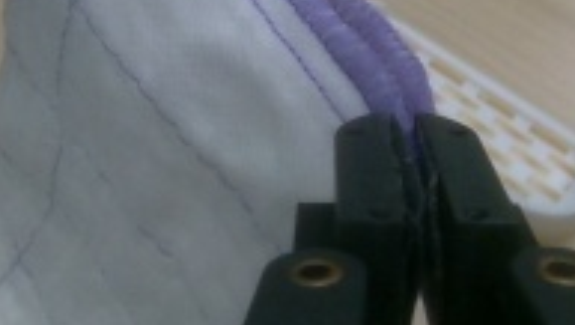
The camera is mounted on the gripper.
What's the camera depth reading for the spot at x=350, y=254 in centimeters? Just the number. 7.5
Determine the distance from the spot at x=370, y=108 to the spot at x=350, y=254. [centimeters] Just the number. 3.8
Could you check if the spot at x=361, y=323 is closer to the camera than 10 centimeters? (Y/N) Y
